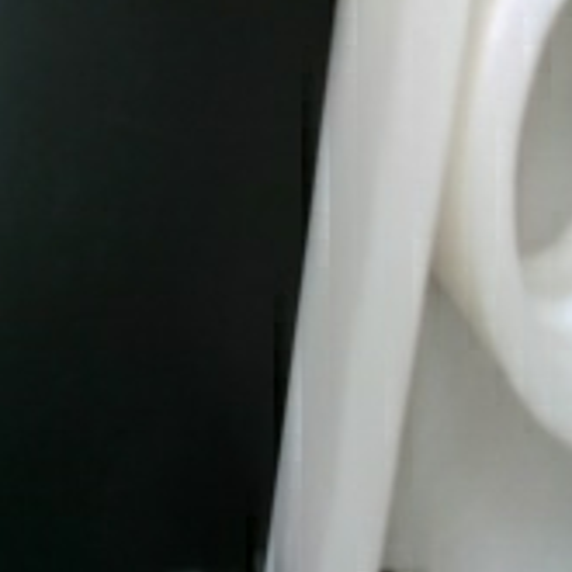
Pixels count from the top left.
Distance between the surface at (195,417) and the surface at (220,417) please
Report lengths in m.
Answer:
Around 0.004 metres, point to point.
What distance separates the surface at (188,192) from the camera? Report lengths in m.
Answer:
Estimated at 0.090 metres.
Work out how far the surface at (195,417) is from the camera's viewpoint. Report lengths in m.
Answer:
0.097 metres from the camera.
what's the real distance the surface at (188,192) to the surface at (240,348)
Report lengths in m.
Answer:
Best guess: 0.018 metres.
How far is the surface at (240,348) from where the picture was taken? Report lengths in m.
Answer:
Approximately 0.097 metres.
